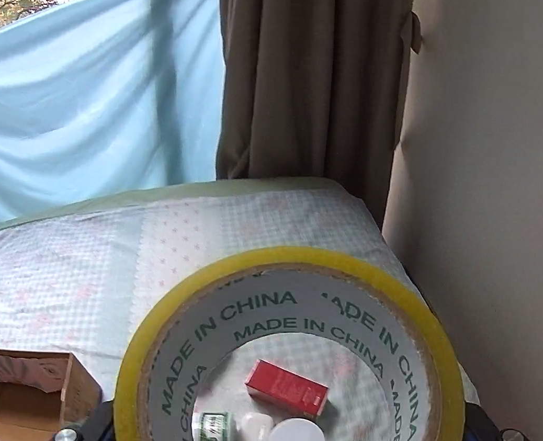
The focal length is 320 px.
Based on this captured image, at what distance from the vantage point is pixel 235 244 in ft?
2.051

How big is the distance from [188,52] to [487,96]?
0.761 m

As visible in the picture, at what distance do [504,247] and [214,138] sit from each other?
0.846m

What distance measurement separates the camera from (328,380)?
1.291 ft

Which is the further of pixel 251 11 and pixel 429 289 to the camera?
pixel 429 289

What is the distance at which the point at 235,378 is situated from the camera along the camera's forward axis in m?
0.402

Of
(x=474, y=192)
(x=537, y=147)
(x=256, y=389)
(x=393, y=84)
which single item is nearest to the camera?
(x=256, y=389)

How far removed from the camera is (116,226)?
2.222 feet

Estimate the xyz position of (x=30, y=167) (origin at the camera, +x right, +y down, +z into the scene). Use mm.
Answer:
(-833, -231, 876)

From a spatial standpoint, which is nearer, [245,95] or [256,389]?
[256,389]

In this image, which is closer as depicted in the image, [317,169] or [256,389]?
[256,389]

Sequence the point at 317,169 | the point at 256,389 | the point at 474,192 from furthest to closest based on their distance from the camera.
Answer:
the point at 317,169, the point at 474,192, the point at 256,389

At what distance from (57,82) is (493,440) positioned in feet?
3.698

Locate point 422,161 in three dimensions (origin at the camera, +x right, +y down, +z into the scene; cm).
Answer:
(36.7, -15.8, 72.6)

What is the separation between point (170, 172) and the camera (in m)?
1.025

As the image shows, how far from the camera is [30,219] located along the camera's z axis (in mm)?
714

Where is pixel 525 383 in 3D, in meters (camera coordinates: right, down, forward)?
(0.451, 0.261, 0.375)

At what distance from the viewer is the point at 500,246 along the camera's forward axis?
48.5 cm

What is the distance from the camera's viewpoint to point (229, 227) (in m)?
0.663

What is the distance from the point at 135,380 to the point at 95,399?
394 millimetres

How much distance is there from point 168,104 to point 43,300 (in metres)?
0.648

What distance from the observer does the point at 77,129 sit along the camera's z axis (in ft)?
2.836

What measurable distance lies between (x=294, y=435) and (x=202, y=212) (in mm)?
511
